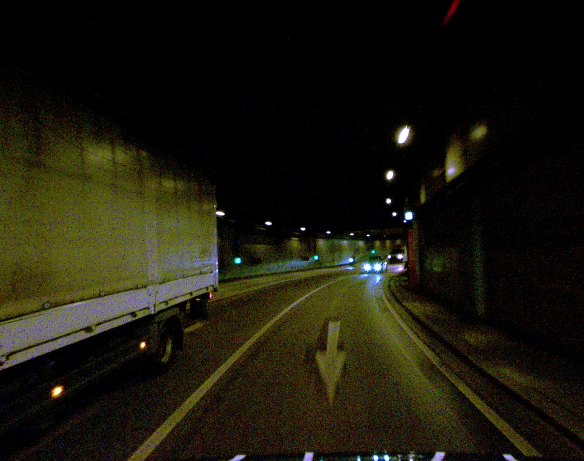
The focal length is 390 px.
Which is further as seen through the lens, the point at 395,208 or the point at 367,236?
the point at 367,236

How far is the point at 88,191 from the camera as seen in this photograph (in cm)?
356

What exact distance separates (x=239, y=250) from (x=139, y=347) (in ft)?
84.7

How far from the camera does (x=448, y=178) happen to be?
35.1 ft

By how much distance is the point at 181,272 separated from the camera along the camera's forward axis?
5.58m

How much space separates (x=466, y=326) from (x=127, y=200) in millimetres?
6908

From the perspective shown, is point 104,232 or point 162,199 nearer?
point 104,232

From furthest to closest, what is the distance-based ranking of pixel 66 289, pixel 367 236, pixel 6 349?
pixel 367 236 > pixel 66 289 > pixel 6 349

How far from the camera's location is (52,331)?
3.03 metres

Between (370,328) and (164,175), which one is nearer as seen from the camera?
(164,175)

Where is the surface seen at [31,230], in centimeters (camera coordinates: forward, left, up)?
(287, 184, -1)

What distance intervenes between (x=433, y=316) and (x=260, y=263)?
80.8ft

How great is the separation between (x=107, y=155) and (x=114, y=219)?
614 mm

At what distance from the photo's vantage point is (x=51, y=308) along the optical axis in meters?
3.00

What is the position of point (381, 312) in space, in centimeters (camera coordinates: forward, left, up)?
(1107, -267, -242)

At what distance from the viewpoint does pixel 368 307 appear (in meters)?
12.3

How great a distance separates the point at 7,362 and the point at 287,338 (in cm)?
576

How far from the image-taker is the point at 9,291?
8.56 feet

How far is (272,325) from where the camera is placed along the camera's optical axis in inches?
369

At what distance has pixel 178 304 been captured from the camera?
17.8ft

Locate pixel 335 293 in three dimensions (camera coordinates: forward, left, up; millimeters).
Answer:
(17235, -2024, -2867)

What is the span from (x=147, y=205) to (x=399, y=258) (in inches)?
2181

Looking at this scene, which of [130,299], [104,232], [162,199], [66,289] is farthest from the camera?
[162,199]
